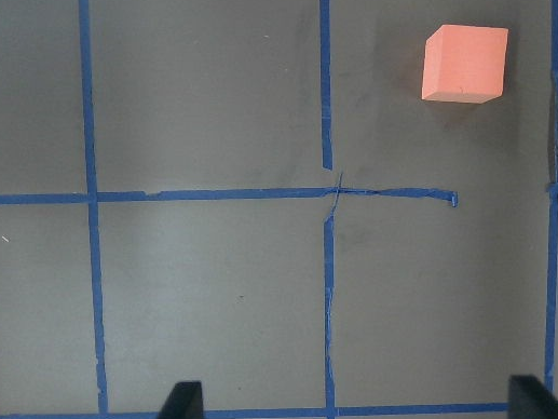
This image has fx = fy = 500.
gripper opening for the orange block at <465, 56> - 7.5 cm
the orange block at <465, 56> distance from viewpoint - 45.0 cm
